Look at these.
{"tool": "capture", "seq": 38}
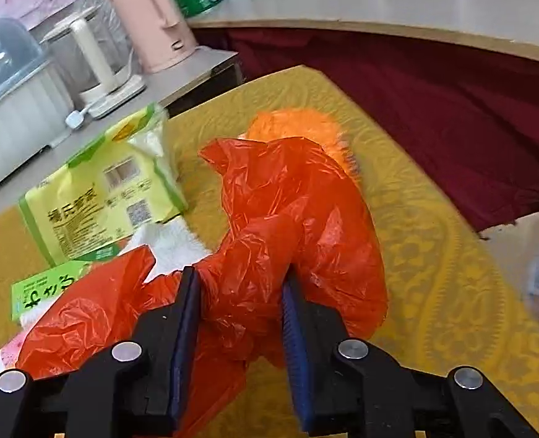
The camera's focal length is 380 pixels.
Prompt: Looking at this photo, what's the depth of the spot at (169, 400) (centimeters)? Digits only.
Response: 6.9

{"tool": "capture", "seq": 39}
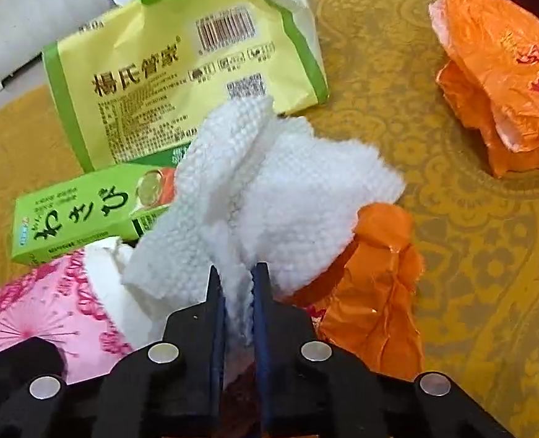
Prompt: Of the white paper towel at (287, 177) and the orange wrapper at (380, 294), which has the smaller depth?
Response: orange wrapper

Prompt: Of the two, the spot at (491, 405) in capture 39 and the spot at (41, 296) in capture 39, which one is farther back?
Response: spot at (41, 296) in capture 39

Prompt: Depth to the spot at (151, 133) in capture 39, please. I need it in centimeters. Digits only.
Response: 20.5

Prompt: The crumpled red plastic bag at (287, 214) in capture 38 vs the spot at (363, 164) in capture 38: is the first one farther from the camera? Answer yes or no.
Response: no

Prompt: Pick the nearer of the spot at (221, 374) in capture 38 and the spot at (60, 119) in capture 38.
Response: spot at (221, 374) in capture 38

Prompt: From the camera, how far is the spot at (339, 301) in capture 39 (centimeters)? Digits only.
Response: 11.3

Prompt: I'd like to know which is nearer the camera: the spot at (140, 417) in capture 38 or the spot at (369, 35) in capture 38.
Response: spot at (140, 417) in capture 38

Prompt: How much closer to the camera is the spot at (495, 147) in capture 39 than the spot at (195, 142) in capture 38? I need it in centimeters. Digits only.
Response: 29.4

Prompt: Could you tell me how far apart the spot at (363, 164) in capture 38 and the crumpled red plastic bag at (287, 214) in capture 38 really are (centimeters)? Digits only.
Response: 20.2

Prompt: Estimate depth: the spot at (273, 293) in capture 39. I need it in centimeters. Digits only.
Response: 11.1

